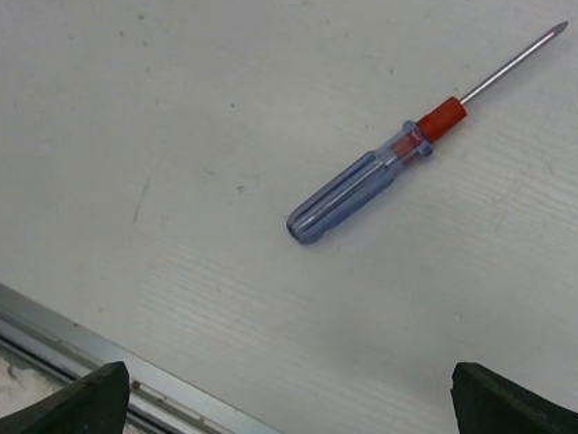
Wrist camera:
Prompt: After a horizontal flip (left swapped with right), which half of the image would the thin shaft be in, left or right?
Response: left

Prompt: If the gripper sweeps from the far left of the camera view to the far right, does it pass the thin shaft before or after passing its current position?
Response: after

